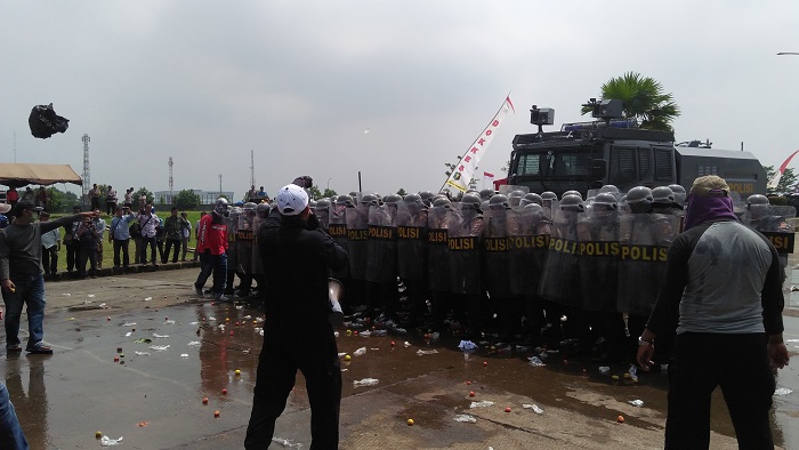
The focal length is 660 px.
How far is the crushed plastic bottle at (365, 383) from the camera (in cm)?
680.3
